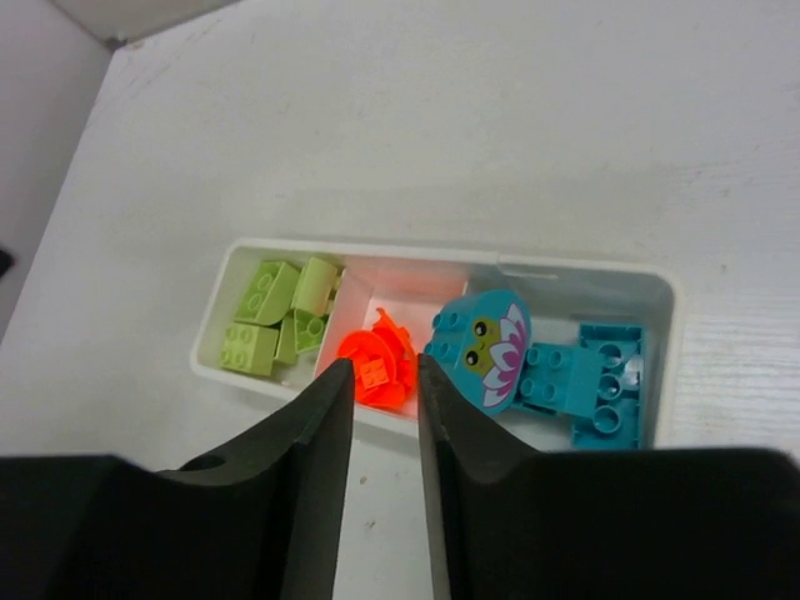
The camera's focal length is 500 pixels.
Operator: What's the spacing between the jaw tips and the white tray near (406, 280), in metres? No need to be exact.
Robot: 0.17
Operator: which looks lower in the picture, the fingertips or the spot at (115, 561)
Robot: the spot at (115, 561)
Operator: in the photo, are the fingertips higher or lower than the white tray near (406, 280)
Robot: lower
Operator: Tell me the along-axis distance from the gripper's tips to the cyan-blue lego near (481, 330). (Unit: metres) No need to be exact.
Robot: 0.06
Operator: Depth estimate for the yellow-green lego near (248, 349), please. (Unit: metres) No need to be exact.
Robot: 0.33
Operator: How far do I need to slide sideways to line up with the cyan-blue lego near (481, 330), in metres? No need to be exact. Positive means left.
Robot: -0.04
